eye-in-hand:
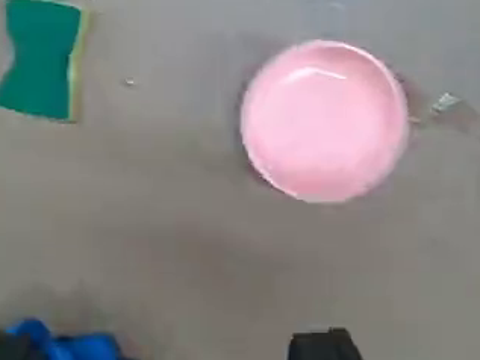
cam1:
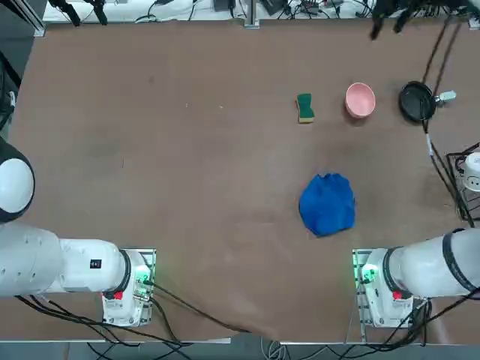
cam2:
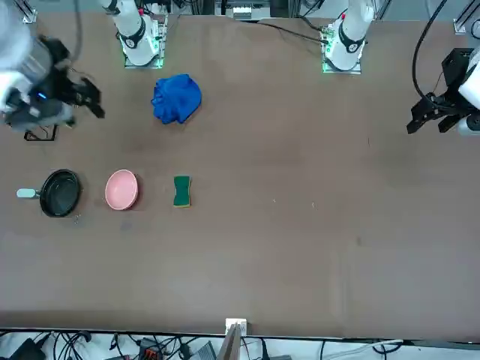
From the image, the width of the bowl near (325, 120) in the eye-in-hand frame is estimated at 0.141 m.
